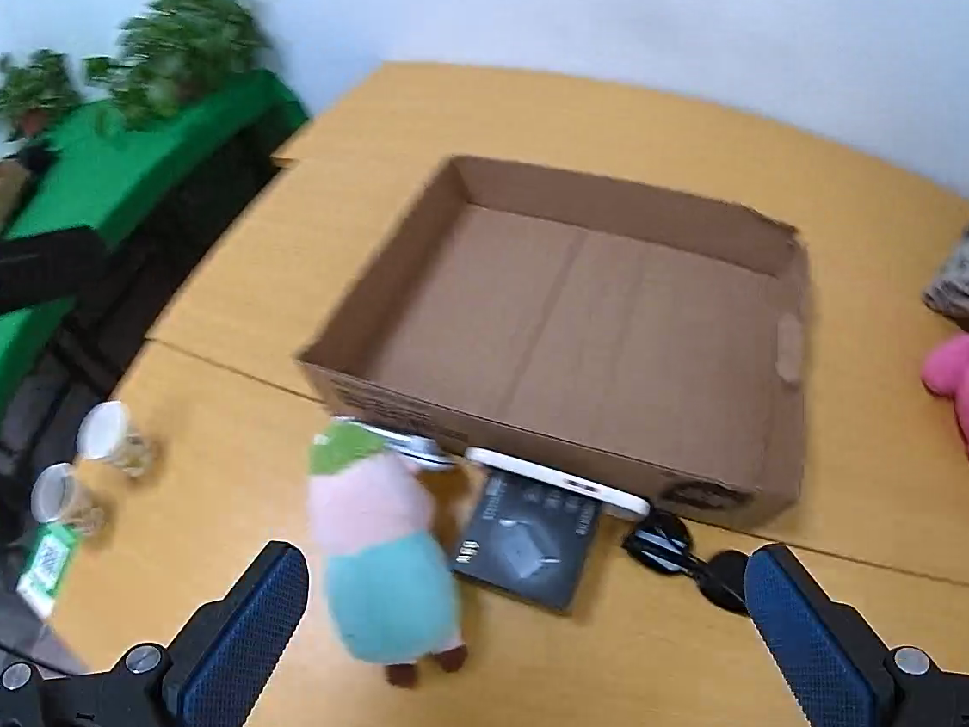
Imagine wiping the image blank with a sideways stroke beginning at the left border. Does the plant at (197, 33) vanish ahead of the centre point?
yes
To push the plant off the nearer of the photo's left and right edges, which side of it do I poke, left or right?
right
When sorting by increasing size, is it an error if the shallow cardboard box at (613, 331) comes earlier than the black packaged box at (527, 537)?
yes
